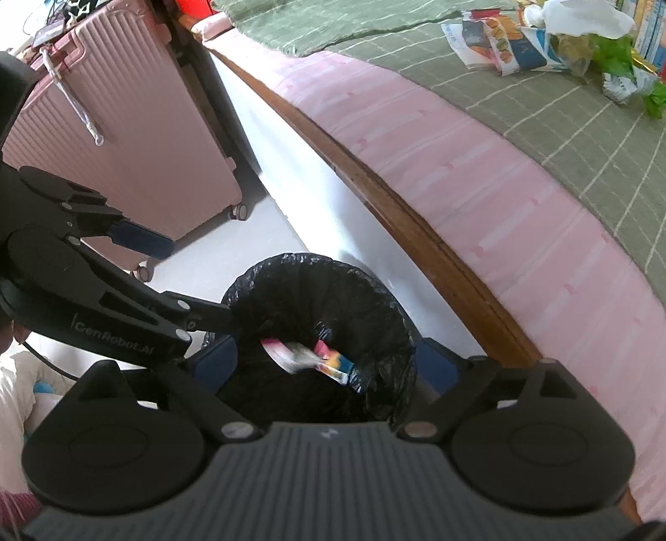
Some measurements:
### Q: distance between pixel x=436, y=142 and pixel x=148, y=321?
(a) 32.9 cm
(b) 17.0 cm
(b)

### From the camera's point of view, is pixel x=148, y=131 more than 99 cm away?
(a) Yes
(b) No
(b)

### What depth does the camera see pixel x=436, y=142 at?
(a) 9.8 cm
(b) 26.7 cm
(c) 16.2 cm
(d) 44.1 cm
(c)

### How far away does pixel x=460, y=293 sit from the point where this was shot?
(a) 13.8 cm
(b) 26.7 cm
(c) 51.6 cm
(a)

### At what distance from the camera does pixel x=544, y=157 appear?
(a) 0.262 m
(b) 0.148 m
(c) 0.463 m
(b)

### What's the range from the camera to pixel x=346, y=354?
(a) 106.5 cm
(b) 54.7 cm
(b)

